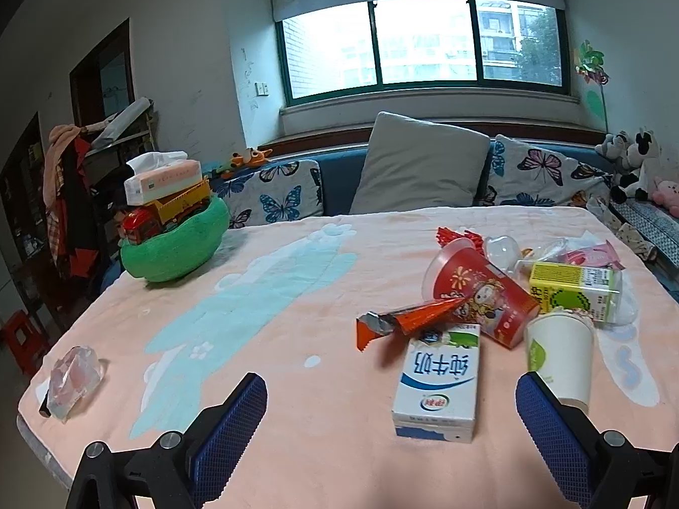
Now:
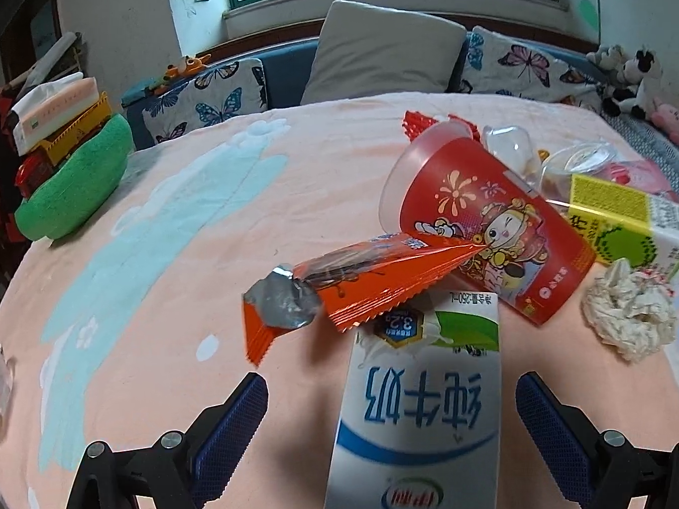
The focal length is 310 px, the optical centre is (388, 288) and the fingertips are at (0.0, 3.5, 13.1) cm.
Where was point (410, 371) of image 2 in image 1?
[435, 354]
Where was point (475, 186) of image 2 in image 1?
[470, 274]
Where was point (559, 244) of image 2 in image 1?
[513, 299]
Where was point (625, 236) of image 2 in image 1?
[566, 294]
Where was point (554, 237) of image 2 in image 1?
[510, 296]
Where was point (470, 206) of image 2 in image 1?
[467, 284]
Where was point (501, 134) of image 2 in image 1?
[497, 241]
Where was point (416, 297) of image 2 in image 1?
[438, 324]
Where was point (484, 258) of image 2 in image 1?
[475, 310]
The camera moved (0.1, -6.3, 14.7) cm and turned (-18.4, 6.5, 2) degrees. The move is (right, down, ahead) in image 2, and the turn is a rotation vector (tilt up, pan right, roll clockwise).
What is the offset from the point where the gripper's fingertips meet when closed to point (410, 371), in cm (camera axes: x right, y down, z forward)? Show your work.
Same point in image 1: (435, 354)
Lens distortion: small
With the camera's turn undone = (435, 354) rotated by (18.4, -6.5, -2) degrees = (399, 252)
Parallax in y = 252 - 371 = -119 px
Pixels from centre = 252 - 288 = -36 px
Depth = (focal length × move down - pixels from centre × move ahead) / parallax = (310 × (-6.3) - (-36) × 14.7) / (-119) = (-1953 - (-529.2)) / (-119) = -1423.8 / (-119) = 12.0 cm
Right of the camera = (x - centre x) × depth / focal length = (410 - 388) × 12.0 / 310 = 0.9 cm
Down from the camera = (y - centre y) × depth / focal length = (371 - 288) × 12.0 / 310 = 3.2 cm
From the fingertips = (right, down, depth) - fingertips = (0.9, 3.2, 12.0) - (0.0, 3.5, 13.1) = (0.9, -0.3, -1.1) cm
Between the fingers? yes
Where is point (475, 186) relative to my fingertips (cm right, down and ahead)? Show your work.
Same point in image 1: (470, 274)
Lens distortion: too large to triangulate
Depth by eye ≈ 14.9 cm
Right of the camera ≈ 4.5 cm
Down from the camera ≈ -5.2 cm
From the fingertips = (right, down, depth) - fingertips = (4.5, -5.2, 14.9) - (0.0, 3.5, 13.1) = (4.5, -8.7, 1.8) cm
Between the fingers? no
